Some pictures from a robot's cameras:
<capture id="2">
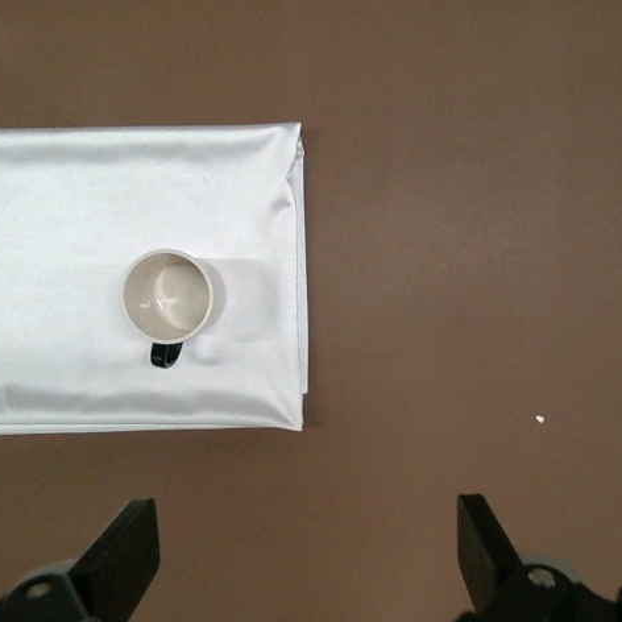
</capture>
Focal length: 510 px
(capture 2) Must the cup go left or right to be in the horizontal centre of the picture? right
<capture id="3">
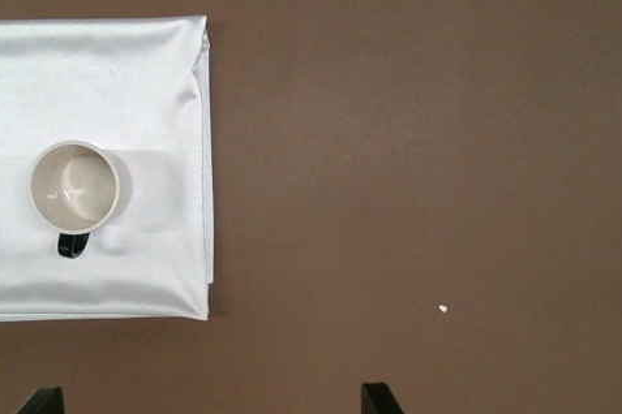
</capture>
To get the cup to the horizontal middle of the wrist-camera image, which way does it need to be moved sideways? right
